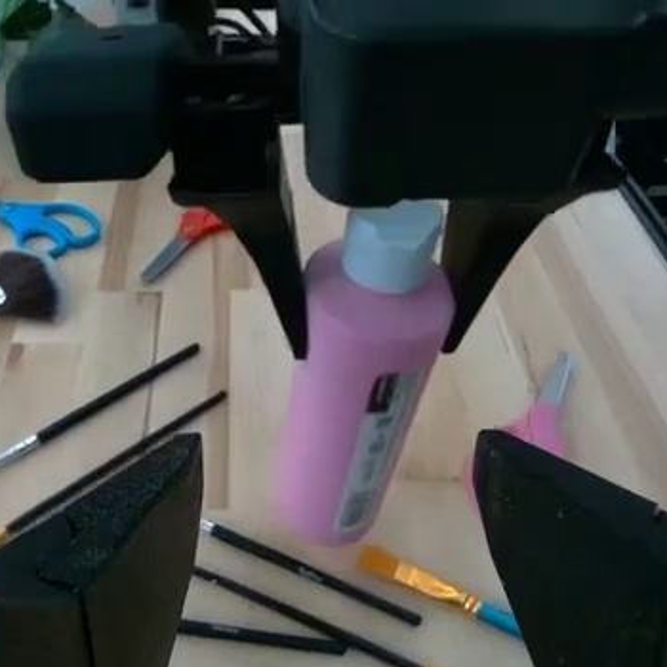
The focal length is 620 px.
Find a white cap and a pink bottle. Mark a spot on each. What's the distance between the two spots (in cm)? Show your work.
White cap: at (391, 231), depth ~ 17.1 cm
Pink bottle: at (380, 296), depth ~ 18.4 cm
Difference in the image plane ~ 1.7 cm
Depth difference = 18.4 - 17.1 = 1.3 cm
Total distance = sqrt(difference in the image plane**2 + depth difference**2) = sqrt(1.7**2 + 1.3**2) = 2.1 cm
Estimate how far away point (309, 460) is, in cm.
24.3
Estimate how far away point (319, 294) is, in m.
0.19
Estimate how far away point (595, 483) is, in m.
0.08
